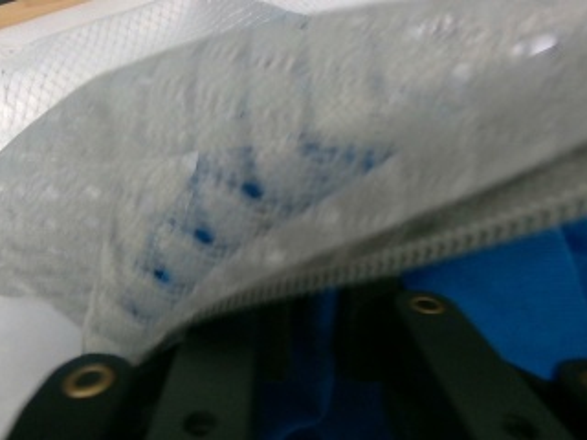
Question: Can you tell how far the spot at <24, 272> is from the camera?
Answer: 13.8 centimetres

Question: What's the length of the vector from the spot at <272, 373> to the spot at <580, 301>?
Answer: 12.2 centimetres

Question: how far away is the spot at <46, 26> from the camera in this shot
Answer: 24.1 centimetres

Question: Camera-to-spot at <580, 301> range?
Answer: 14.2 centimetres

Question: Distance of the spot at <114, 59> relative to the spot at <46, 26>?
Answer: 7.0 centimetres

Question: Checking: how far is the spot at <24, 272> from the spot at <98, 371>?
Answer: 10.5 centimetres

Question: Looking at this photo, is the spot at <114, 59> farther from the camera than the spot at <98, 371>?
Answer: yes

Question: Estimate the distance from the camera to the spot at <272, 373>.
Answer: 7.4 centimetres

